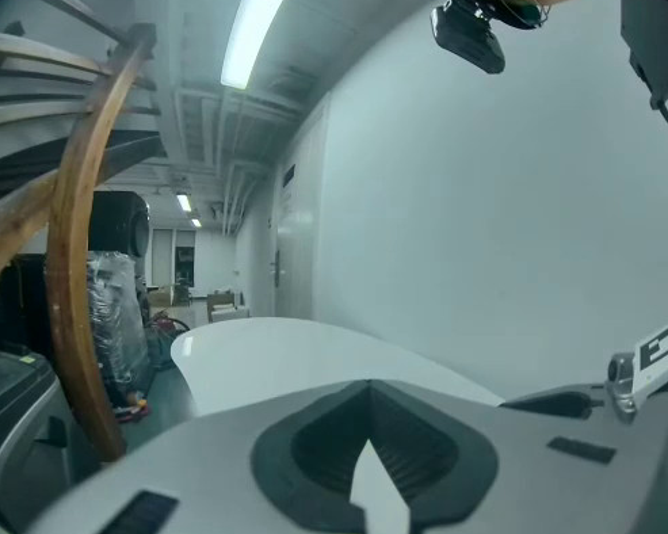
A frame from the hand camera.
(1) How far does the camera sit from the surface at (217, 132), in feet? A rough figure will do.
Solution: 6
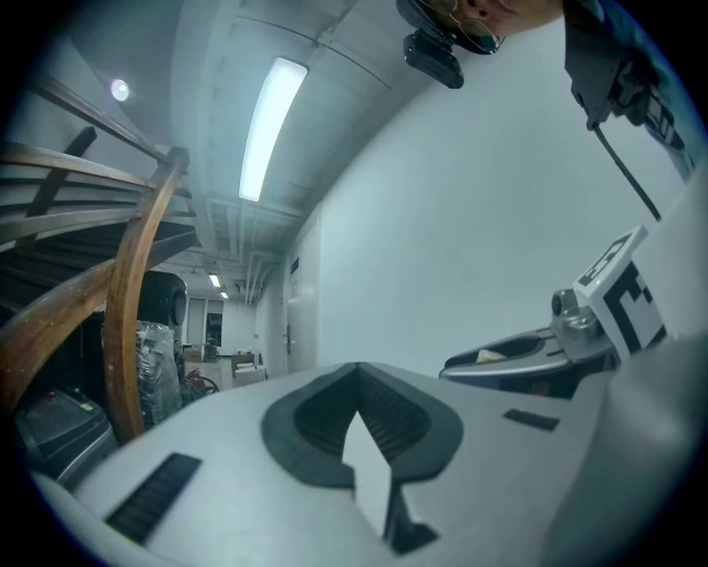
(2) How far does the camera sit from the surface at (271, 350), in feet? A rough figure will do.
Solution: 8
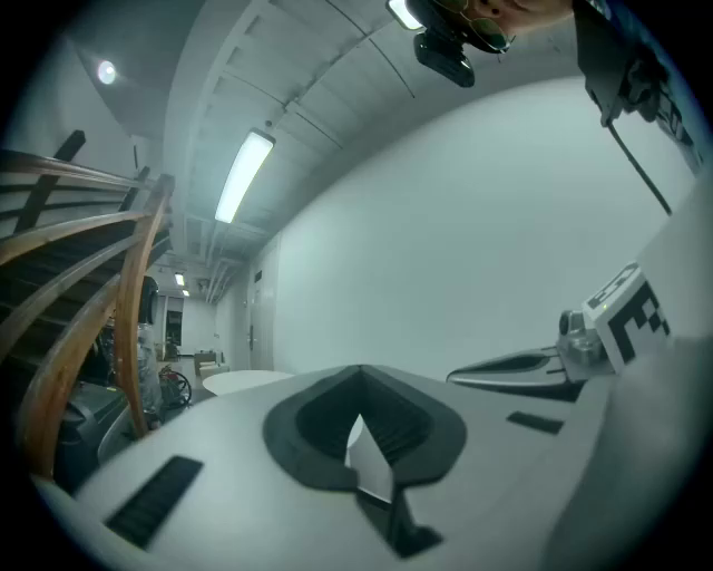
(3) How far does the camera sit from the surface at (311, 286), in feet? A rough figure will do.
Solution: 4
